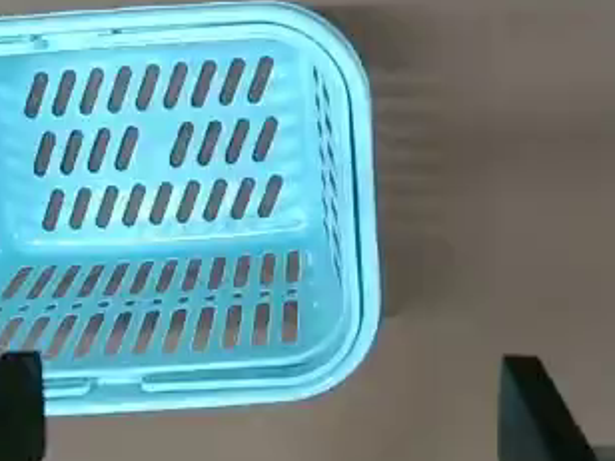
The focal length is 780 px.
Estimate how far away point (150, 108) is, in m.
0.603
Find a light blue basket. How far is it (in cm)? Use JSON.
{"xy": [128, 194], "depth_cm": 62.0}
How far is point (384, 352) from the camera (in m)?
0.651
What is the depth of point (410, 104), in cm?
60.6
